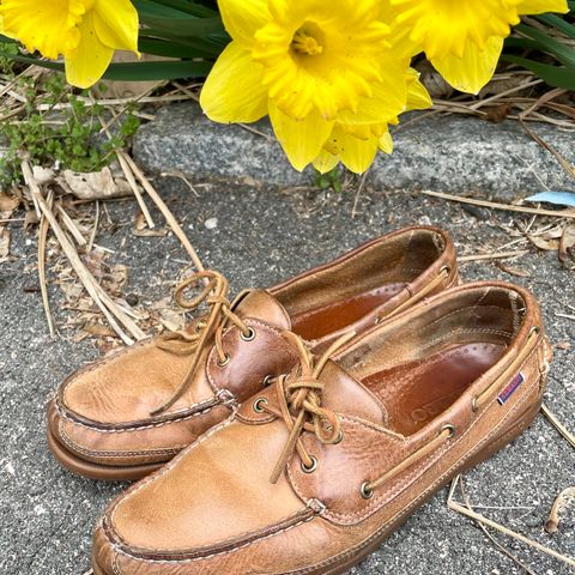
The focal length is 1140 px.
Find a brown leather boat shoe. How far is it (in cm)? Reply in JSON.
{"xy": [231, 353], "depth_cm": 64.4}
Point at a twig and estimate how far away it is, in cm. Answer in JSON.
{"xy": [82, 268], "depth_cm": 80.4}
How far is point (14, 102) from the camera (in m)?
0.91
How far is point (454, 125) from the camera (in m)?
0.85
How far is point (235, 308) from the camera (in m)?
0.66
